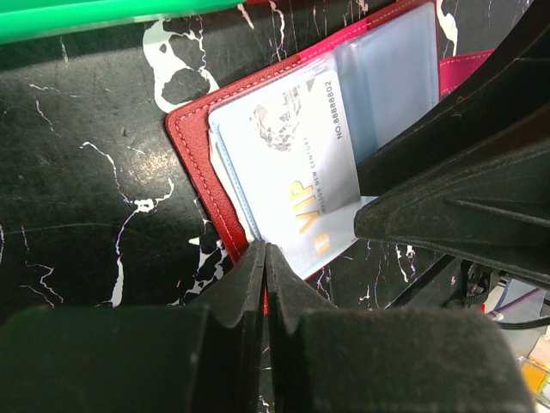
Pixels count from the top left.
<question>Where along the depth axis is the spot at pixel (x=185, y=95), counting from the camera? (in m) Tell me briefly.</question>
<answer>Depth: 0.116 m.</answer>
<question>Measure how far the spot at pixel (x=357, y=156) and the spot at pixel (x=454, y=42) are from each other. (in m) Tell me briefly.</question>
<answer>Approximately 0.115 m.</answer>
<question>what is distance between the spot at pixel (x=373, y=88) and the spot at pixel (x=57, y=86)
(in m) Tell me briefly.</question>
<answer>About 0.130 m.</answer>
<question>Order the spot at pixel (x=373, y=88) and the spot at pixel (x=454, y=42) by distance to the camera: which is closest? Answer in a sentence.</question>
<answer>It's the spot at pixel (x=373, y=88).</answer>
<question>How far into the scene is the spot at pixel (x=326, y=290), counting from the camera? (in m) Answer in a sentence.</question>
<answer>The camera is 0.195 m from the spot at pixel (x=326, y=290).</answer>
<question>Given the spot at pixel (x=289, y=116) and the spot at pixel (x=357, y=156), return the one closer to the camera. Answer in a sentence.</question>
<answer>The spot at pixel (x=289, y=116) is in front.</answer>
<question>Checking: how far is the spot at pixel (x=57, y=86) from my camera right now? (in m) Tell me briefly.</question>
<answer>Roughly 0.094 m from the viewpoint.</answer>
